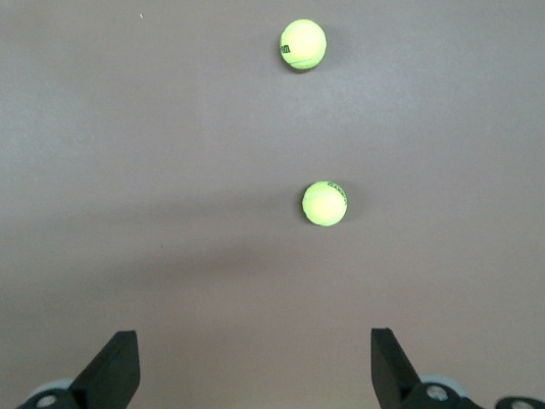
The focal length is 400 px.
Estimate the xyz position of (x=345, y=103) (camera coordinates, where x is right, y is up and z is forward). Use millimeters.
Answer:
(114, 158, 609)

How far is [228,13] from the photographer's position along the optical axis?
59.3 cm

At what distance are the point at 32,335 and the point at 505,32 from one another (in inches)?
36.54

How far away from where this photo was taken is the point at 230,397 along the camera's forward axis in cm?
71.0

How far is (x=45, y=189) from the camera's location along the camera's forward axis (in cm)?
65.8

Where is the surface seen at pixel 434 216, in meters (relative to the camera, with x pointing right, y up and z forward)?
(0.262, -0.020, 0.633)

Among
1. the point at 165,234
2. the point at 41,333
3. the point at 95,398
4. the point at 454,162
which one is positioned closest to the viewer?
the point at 95,398

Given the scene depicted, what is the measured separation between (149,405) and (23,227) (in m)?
0.381

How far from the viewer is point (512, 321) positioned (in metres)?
0.658

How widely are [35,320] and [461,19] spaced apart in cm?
86.1

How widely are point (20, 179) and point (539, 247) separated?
2.821 ft

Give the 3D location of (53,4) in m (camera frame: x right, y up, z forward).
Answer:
(-0.339, 0.310, 0.604)

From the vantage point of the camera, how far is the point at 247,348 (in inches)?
27.20

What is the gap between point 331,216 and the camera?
58.4cm

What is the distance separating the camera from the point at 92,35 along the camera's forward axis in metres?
0.609

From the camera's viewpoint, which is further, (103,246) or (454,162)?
(103,246)

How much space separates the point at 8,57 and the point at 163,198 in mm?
329

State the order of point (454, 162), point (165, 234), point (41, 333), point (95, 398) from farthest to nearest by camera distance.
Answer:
point (41, 333) → point (165, 234) → point (454, 162) → point (95, 398)

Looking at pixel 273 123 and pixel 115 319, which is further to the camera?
pixel 115 319

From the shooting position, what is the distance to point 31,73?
2.050 feet

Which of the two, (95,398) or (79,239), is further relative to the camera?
(79,239)

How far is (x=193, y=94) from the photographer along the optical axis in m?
0.618

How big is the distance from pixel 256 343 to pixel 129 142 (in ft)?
1.310
